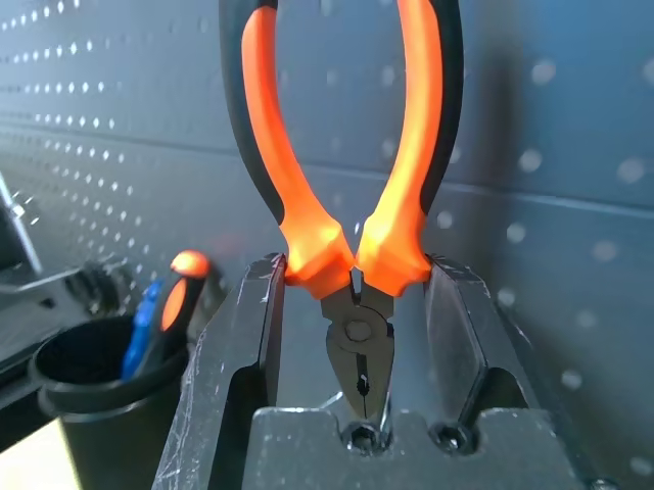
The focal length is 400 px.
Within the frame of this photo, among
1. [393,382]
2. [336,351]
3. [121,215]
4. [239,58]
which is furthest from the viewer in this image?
[121,215]

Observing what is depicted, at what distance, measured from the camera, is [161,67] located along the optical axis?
9.27 inches

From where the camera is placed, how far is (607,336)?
0.424 ft

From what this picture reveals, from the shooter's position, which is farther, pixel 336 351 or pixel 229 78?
pixel 336 351

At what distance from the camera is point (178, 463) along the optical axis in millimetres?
70

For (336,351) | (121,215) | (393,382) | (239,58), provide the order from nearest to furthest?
(239,58), (336,351), (393,382), (121,215)

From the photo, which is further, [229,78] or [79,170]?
[79,170]

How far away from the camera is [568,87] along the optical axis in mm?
114

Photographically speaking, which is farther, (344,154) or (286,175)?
(344,154)

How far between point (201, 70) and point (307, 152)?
0.081 meters

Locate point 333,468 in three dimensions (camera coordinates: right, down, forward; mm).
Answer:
(2, 35, 62)

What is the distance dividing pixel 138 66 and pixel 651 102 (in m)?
0.258

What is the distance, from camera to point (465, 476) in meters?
0.061

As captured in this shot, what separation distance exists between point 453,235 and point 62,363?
240mm

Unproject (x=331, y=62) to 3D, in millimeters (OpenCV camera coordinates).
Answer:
(5, -73, 161)

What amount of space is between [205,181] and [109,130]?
0.117 meters

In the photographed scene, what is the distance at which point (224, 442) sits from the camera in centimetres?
7.6

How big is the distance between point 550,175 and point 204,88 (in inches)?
6.86

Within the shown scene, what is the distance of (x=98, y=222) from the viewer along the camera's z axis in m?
0.388

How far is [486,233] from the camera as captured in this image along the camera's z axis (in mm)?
144

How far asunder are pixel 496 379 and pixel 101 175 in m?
0.351

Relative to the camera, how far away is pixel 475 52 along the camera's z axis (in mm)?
126

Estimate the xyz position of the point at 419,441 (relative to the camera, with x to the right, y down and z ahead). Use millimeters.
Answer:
(17, 33, 67)
